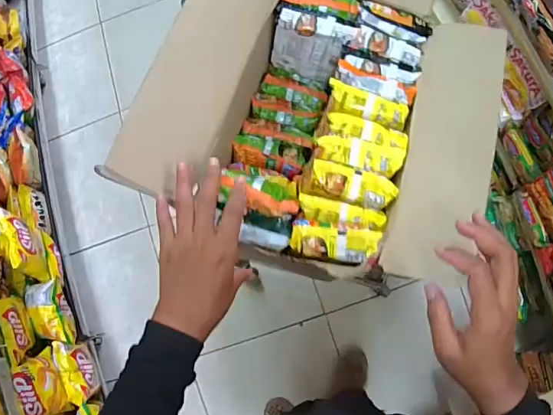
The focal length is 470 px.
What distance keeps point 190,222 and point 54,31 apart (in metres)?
1.62

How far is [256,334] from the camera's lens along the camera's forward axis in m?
1.31

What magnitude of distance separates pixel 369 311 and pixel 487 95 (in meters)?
0.91

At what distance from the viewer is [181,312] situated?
15.80 inches

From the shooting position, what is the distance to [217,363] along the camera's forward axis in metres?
1.30

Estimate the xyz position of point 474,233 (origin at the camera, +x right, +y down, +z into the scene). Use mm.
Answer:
(151, 18, 335)

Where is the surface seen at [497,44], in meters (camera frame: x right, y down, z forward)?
(0.266, -0.199, 0.500)

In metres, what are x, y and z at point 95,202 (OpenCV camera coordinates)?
(-0.593, -0.020, 1.463)

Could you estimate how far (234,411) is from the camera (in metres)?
1.25

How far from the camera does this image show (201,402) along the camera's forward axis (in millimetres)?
1285

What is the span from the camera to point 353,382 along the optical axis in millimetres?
1217

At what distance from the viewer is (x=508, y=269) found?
32.1 centimetres

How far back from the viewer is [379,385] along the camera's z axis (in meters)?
1.16

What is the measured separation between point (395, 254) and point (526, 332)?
82.6cm

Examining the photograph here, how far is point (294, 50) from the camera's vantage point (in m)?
0.63
